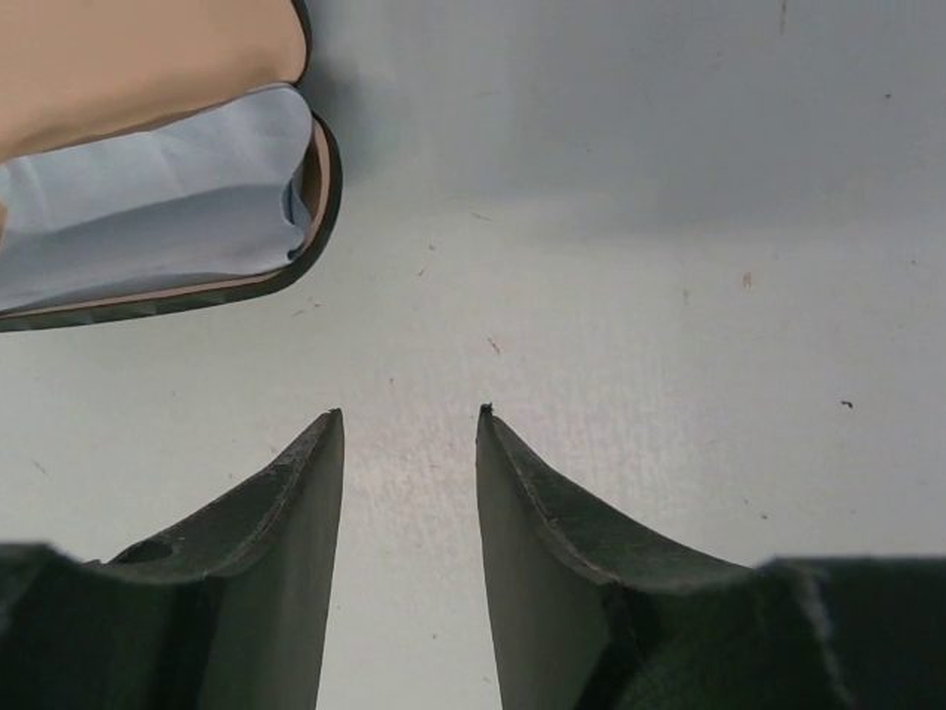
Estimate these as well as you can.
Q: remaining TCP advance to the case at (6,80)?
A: 12.3 cm.
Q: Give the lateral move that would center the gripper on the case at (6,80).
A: Left by 13.5 cm.
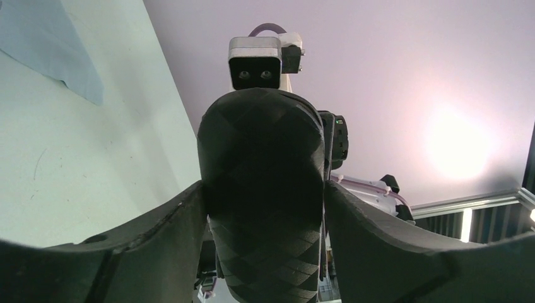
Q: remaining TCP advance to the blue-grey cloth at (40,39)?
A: 22.3 cm.
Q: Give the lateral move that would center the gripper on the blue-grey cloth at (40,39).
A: Left by 26.7 cm.
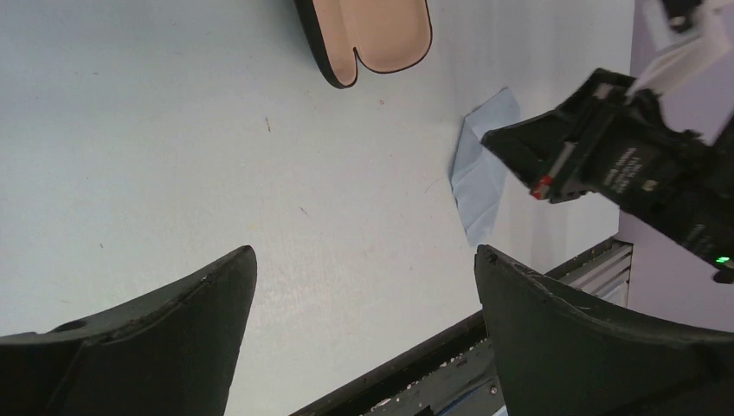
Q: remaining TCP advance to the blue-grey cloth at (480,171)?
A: 21.5 cm.
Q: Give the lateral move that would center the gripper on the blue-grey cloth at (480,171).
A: Right by 12.7 cm.
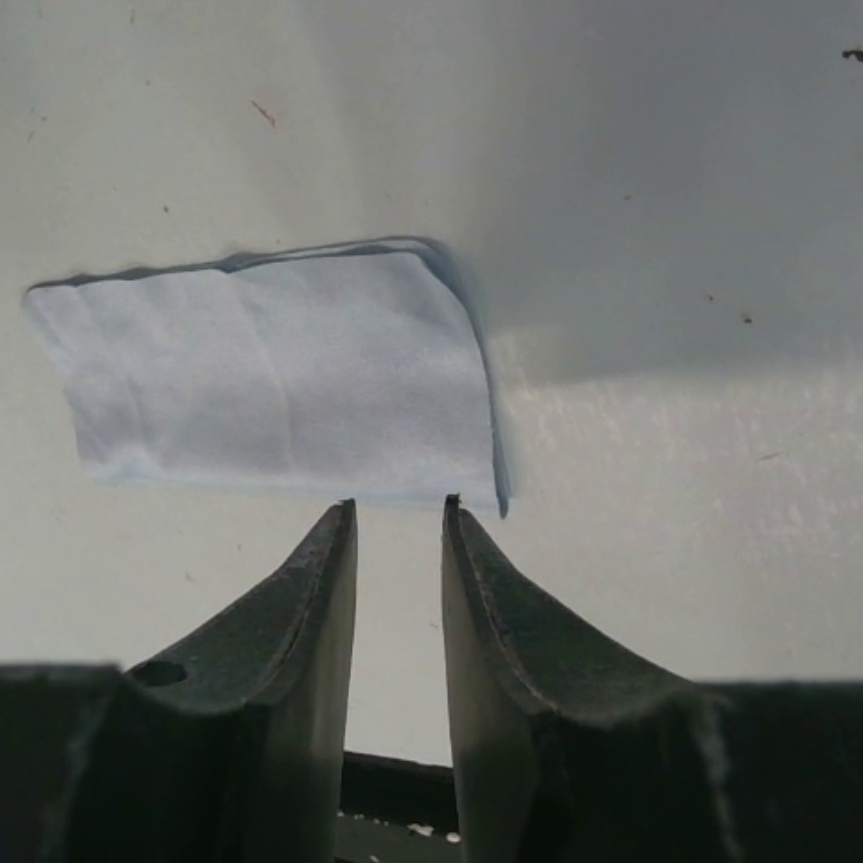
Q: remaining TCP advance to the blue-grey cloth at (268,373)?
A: 5.2 cm.
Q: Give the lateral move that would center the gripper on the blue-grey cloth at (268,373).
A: Left by 3.2 cm.
